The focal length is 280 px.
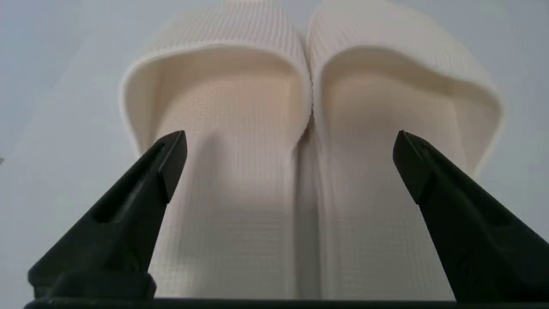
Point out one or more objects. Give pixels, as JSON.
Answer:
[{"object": "cream slippers", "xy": [232, 179]}]

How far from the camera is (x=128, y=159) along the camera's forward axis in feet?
0.59
